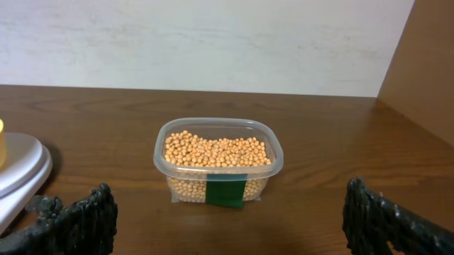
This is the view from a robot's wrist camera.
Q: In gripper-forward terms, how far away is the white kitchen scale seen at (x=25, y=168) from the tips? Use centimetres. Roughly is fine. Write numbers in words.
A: sixteen centimetres
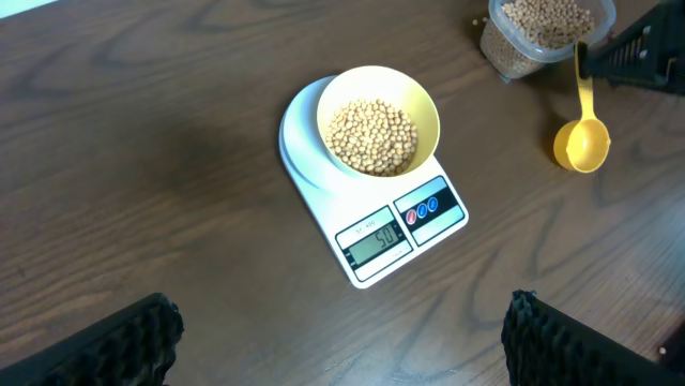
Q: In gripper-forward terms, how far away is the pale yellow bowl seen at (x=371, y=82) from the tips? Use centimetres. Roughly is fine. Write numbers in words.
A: thirty centimetres
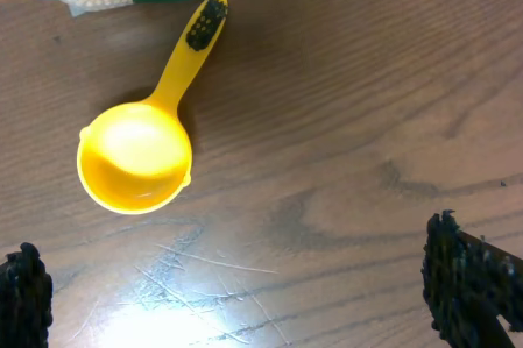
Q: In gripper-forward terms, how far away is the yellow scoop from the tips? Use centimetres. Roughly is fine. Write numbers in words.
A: thirteen centimetres
